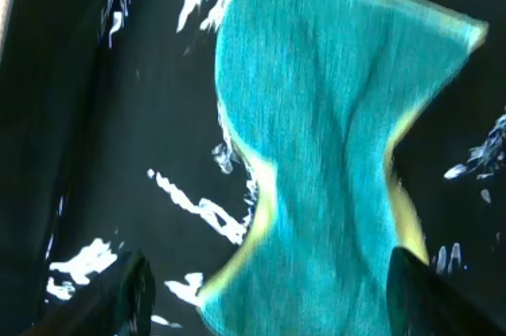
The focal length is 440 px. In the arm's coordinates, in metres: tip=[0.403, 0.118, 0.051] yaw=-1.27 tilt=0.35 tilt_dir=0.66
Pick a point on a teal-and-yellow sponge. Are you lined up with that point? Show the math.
Teal-and-yellow sponge: at (330, 145)
Spot straight below the gripper: (275, 236)
Error right in the picture ≈ 0.014 m
Error up in the picture ≈ 0.025 m
Picture right, in the arm's axes = (cos(yaw), sin(yaw)) = (cos(-1.27), sin(-1.27)) = (0.296, -0.955)
Picture up, in the arm's axes = (-sin(yaw), cos(yaw)) = (0.955, 0.296)
Move = error right · picture right + error up · picture up = 0.014 · (0.296, -0.955) + 0.025 · (0.955, 0.296) = (0.028, -0.006) m
Goal = tip + move = (0.403, 0.118) + (0.028, -0.006) = (0.431, 0.112) m
Distance to move = √(0.028² + (-0.006)²) = 0.029 m
Lined up (within 0.02 m)? 0.029 ≥ 0.02, so no
